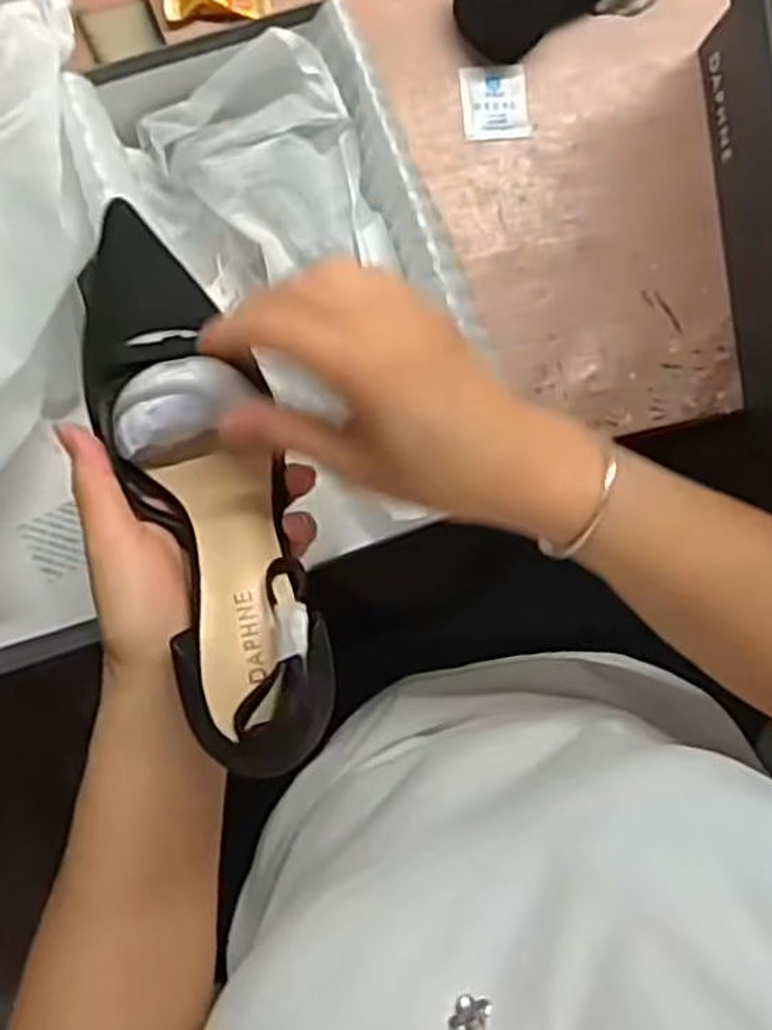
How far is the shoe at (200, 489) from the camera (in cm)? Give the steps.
Edges: (113, 198), (302, 766)
Actual size across the line of sight ~ 25.3 cm
Size in pixels = sqrt((302 - 113)**2 + (766 - 198)**2) = 599 px
Focal length ~ 880 px
Distance from the camera = focal length * actual size / size in pixels = 880 * 25.3 / 599 = 37.2 cm
